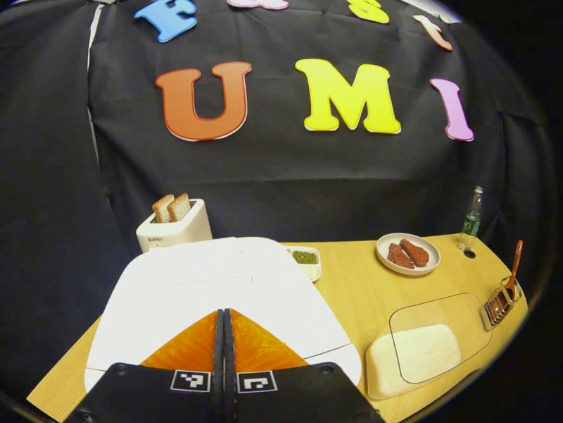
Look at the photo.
<question>In this picture, how far from the camera is the bench seen at <346, 288>? Round it. Write numbers in words.</question>
<answer>forty-seven centimetres</answer>
<question>depth from camera for point <123, 218>
Round it. Write numbers in words.</question>
<answer>sixty-eight centimetres</answer>
<question>How much more depth does point <255, 90> have than point <398, 273>? Round it. Write numbers in words.</question>
<answer>eleven centimetres</answer>
<question>the depth at point <348, 298>? Round it. Write numbers in words.</question>
<answer>forty-three centimetres</answer>
<question>If you stretched a string from point <123, 218> straight to the bench seen at <346, 288>, how long would it be? Round it. Write numbers in words.</question>
<answer>seventy-eight centimetres</answer>
<question>How far back from the lens is point <177, 133>? Round it. Write numbers in words.</question>
<answer>sixty-two centimetres</answer>
<question>Along the viewing direction, how far away is point <338, 79>? Round it. Write numbers in words.</question>
<answer>sixty-one centimetres</answer>
